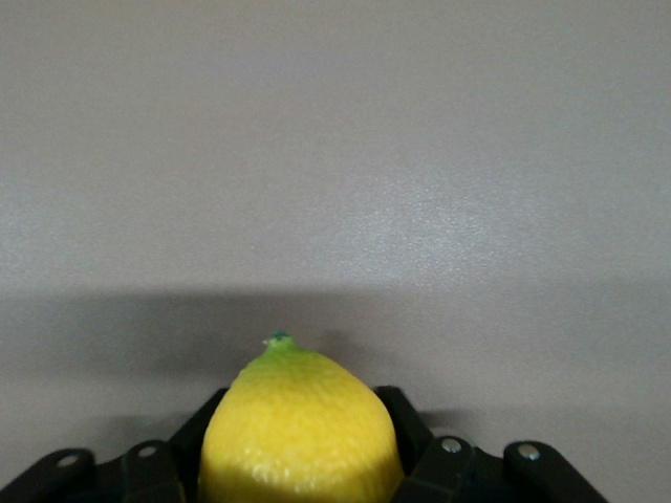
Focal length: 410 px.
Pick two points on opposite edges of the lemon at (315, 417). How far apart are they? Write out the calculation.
Actual size ~ 4.9 cm
Edge pixels: (212, 417), (389, 417)
Apparent size = 389 - 212 = 177 px
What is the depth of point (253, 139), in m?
0.16
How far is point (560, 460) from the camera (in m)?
0.10
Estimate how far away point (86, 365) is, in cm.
15.0
